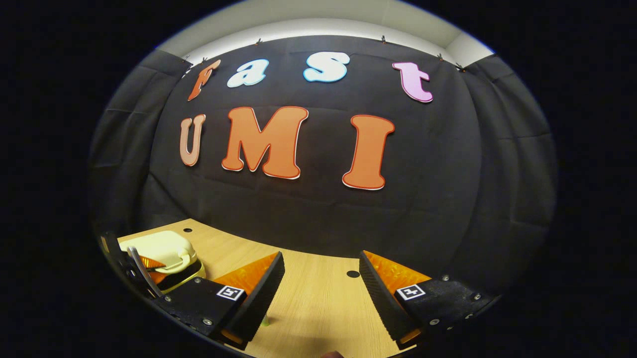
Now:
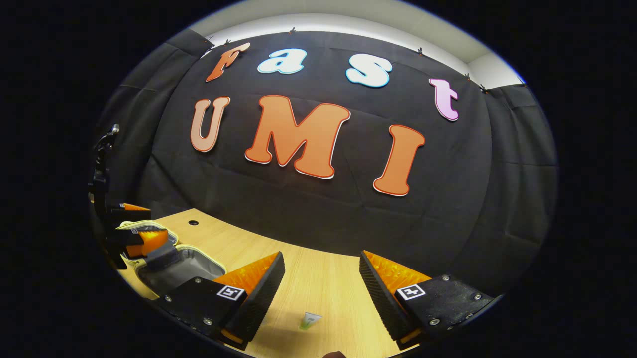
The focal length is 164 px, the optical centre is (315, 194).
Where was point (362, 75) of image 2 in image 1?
[319, 72]
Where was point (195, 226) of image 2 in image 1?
[189, 233]
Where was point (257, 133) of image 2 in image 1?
[229, 143]
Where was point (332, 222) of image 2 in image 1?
[308, 222]
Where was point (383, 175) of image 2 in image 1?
[352, 169]
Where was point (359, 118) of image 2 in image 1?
[319, 115]
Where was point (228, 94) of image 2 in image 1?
[204, 111]
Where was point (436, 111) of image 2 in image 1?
[404, 94]
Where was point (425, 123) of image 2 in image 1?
[393, 109]
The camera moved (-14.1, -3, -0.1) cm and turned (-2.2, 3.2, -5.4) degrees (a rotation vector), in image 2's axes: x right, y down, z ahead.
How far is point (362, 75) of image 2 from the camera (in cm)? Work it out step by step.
Match in image 1: (319, 72)
Lens distortion: too large to triangulate
Depth ≈ 46.0 cm
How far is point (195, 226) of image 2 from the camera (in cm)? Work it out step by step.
Match in image 1: (189, 233)
Lens distortion: too large to triangulate
Depth ≈ 61.4 cm
